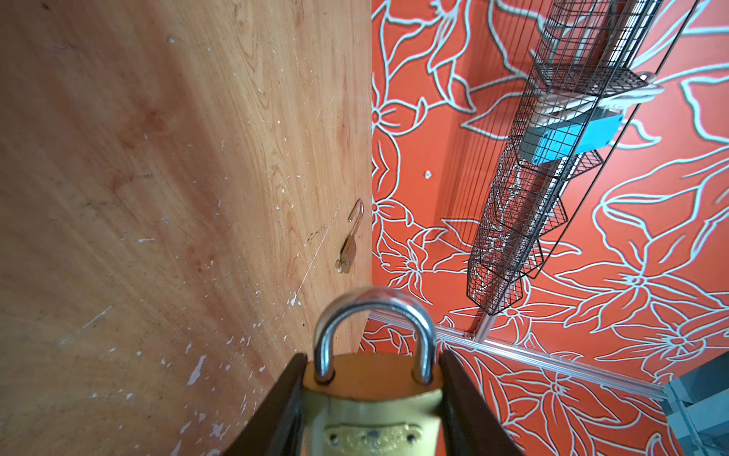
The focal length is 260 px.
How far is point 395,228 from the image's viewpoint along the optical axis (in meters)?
0.738

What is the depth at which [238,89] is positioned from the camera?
190 millimetres

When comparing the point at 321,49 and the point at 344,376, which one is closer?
the point at 344,376

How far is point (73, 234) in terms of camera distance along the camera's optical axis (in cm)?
11.5

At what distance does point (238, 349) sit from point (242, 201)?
0.131m

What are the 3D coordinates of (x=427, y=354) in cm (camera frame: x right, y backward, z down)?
(1.8, -8.0, 4.0)

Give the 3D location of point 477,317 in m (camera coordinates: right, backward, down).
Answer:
(0.359, -0.863, 0.309)

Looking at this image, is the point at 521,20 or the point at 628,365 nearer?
the point at 521,20

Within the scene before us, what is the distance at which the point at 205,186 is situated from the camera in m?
0.176

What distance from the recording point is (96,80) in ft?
0.371

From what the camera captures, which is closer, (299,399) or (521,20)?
(299,399)

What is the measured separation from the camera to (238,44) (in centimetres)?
18.2

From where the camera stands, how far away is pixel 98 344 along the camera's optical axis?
0.429 ft

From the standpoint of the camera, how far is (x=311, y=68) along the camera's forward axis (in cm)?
28.1

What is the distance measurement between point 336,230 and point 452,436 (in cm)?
39.3

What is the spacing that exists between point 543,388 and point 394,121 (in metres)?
0.899

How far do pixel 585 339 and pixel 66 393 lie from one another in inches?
41.61

